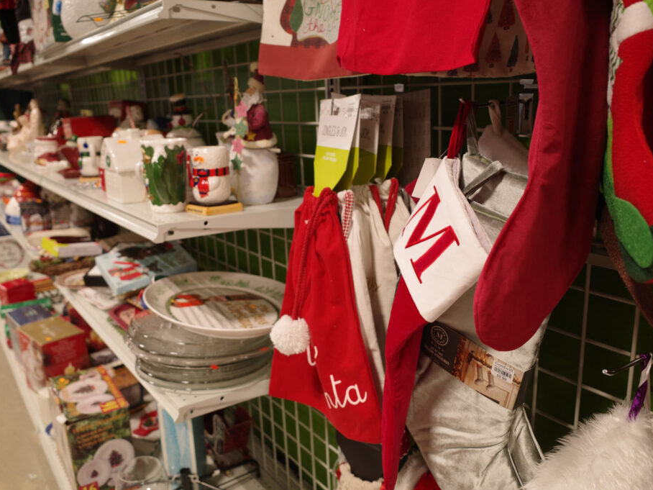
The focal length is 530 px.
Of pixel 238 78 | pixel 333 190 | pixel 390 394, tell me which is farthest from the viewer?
pixel 238 78

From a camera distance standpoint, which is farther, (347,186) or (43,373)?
(43,373)

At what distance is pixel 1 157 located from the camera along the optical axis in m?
2.67

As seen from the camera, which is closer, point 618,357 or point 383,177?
point 618,357

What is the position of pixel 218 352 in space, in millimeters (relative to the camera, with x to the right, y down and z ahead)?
(-238, 237, 1155)

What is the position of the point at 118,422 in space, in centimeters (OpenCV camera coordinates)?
(-62, 53, 157)

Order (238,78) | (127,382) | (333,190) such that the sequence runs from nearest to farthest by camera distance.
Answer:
(333,190) < (238,78) < (127,382)

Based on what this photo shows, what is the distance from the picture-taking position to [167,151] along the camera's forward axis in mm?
1062

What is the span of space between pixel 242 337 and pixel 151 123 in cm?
88

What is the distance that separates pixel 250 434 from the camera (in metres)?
1.71

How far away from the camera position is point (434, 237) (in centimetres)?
60

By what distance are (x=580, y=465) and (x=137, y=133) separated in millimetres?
1380

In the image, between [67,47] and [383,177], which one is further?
[67,47]

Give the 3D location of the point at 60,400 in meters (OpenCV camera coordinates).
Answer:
(-0.80, 0.47, 1.58)

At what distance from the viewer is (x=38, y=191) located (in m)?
2.53

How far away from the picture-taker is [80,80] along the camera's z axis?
2.84 m

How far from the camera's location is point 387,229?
34.1 inches

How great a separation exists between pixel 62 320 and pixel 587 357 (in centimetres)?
198

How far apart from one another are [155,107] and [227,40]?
71 centimetres

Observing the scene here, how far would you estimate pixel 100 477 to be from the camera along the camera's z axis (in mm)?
1572

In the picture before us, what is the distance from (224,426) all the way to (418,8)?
4.44ft

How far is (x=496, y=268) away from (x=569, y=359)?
0.41m

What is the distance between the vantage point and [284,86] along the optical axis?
132cm
